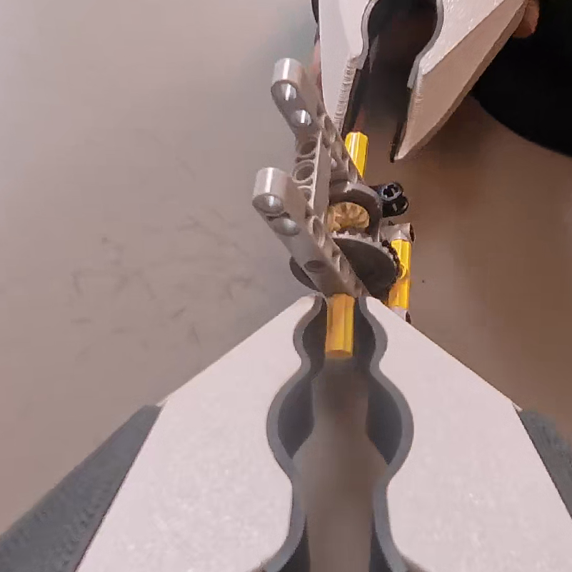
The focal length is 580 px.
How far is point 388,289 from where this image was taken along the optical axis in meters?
0.166

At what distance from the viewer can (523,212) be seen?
28.6 cm

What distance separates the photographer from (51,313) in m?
0.142

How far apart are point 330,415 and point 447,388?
7.4 cm

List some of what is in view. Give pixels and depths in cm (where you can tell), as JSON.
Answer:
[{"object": "lego assembly", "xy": [329, 220]}, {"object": "yellow axle", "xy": [339, 331], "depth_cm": 14.5}]

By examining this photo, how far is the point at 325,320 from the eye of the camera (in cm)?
13.6

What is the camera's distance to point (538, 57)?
327 millimetres

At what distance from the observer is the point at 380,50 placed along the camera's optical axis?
0.910 feet

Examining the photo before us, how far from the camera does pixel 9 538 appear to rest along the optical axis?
0.242 feet

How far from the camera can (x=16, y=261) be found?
0.145 metres

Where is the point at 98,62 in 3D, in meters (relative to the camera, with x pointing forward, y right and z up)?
(0.189, -0.054, 0.065)

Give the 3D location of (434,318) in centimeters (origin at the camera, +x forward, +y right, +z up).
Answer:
(21.3, 5.7, -1.4)
